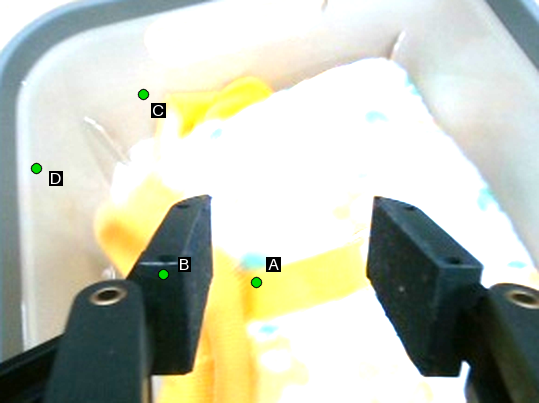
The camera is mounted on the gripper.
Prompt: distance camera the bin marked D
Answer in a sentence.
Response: The bin marked D lies at roughly 14.7 cm from the camera.

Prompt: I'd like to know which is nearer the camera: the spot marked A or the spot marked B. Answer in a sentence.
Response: The nearer to the camera, of the spot marked A and the spot marked B, is the spot marked B.

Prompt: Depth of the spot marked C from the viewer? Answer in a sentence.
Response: The picture puts the spot marked C at a depth of 19.6 cm.

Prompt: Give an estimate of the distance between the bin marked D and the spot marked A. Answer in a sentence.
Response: Measured in 3D, the distance from the bin marked D to the spot marked A is 9.3 cm.

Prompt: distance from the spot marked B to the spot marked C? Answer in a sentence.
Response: Going straight from the spot marked B to the spot marked C covers 14.6 cm.

